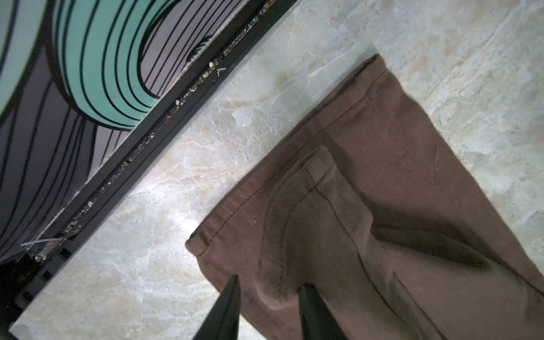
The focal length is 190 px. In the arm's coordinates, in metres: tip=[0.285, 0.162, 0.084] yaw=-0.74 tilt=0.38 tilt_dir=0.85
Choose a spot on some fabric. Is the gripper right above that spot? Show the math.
Fabric: pixel (399, 167)
Going straight down, the gripper lands at: (266, 230)
Offset right in the picture ≈ 0.112 m
Offset up in the picture ≈ 0.051 m
Picture right, in the arm's axes = (cos(yaw), sin(yaw)) = (cos(-0.74), sin(-0.74)) = (0.738, -0.674)
Picture up, in the arm's axes = (-sin(yaw), cos(yaw)) = (0.674, 0.738)
Move = offset right * picture right + offset up * picture up = 0.112 * (0.738, -0.674) + 0.051 * (0.674, 0.738) = (0.117, -0.038) m
Goal = tip + move = (0.285, 0.162) + (0.117, -0.038) = (0.402, 0.124) m
Length of the move = sqrt(0.117^2 + (-0.038)^2) = 0.123 m
Lined up (within 0.02 m)? 0.123 >= 0.02, so no
